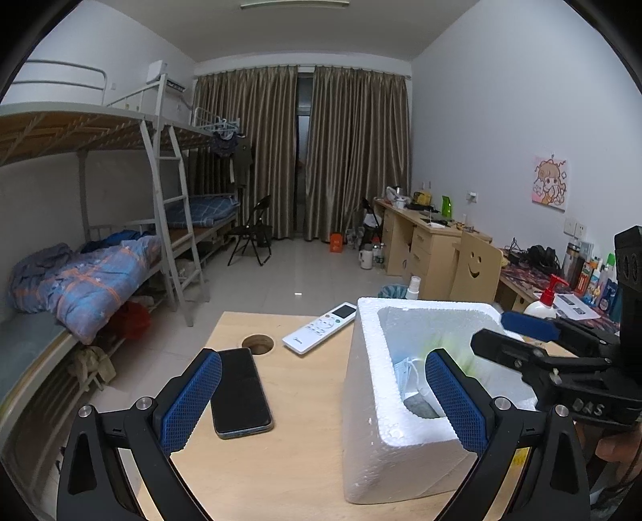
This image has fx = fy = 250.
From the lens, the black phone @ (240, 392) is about 0.308 m away.
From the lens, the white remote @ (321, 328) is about 0.454 m away.
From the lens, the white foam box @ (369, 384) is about 0.164 m away.
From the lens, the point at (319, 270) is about 2.719 m away.
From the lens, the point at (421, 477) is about 0.137 m away.
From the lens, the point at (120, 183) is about 1.810 m away.
